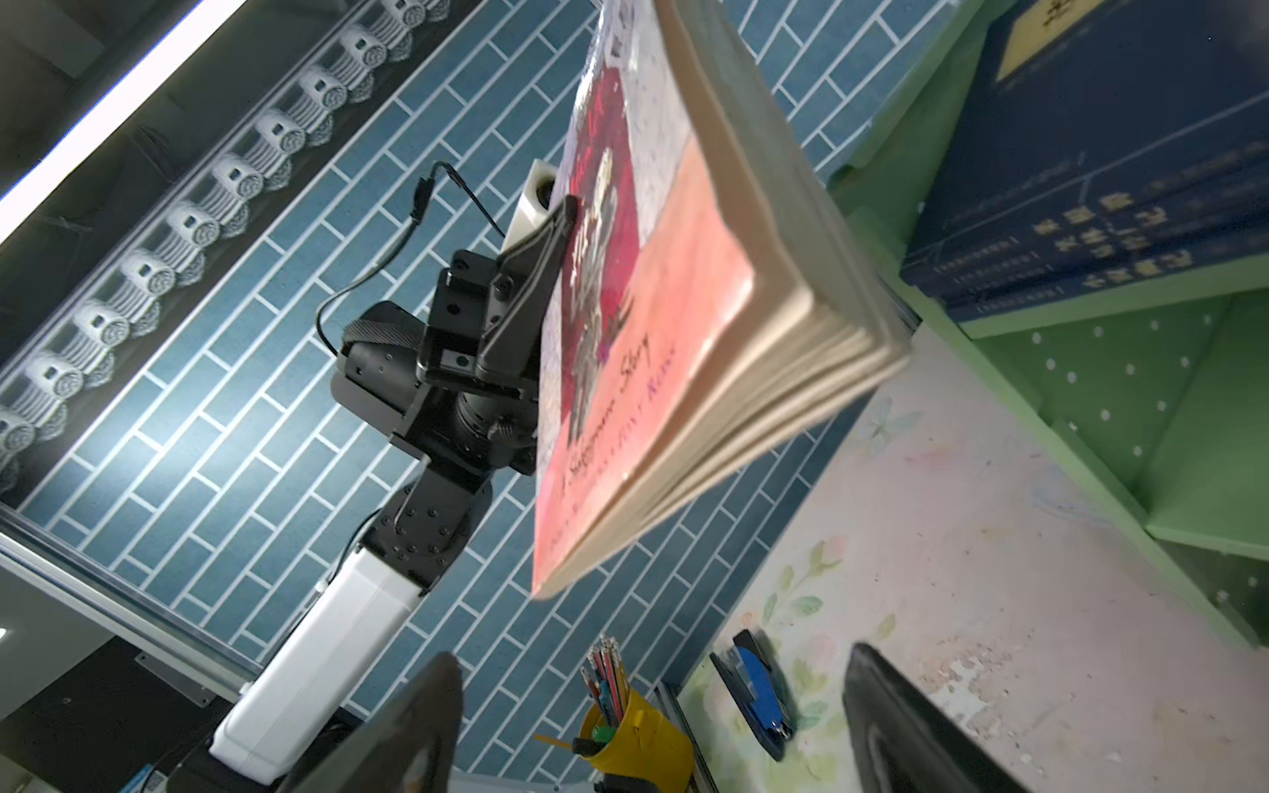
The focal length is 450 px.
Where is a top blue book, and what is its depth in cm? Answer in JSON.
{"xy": [1117, 106], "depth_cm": 13.6}
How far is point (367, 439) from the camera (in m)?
0.63
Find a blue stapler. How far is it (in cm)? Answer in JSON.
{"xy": [747, 670], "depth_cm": 54.2}
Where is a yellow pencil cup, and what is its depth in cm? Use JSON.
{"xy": [650, 750], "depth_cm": 52.5}
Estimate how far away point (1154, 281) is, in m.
0.14
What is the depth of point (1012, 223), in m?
0.15
